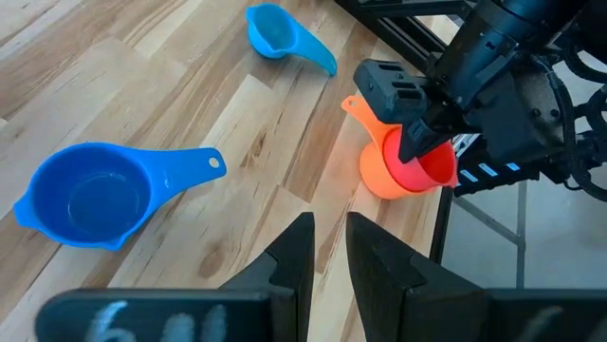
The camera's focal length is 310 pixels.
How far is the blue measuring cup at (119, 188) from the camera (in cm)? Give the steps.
Physical size: about 7.7 cm
Edges: (116, 249), (122, 147)
Apparent size = sqrt((122 - 116)^2 + (249 - 147)^2) = 102 px
Distance = focal length * physical size / apparent size = 310 * 7.7 / 102 = 23.4 cm
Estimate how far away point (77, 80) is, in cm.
27.5
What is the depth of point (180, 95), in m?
0.316
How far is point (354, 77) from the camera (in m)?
0.239
